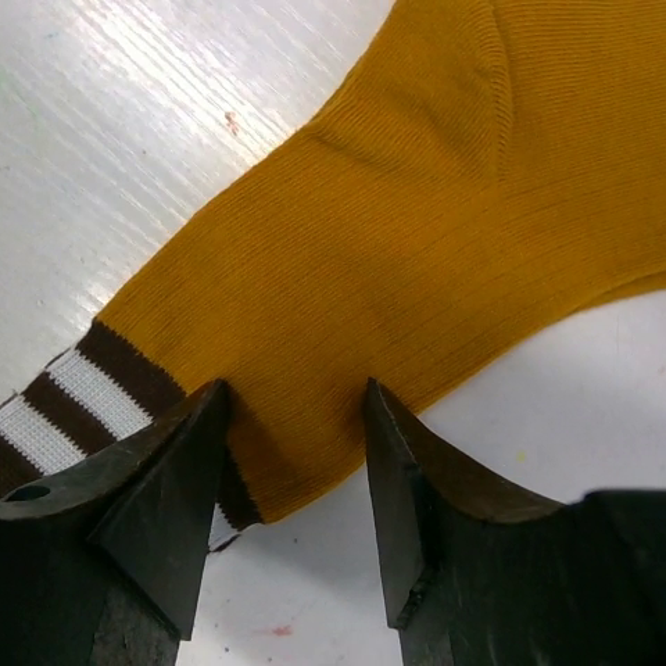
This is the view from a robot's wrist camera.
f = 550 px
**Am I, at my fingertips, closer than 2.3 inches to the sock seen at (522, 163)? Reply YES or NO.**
NO

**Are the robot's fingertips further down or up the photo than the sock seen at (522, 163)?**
down

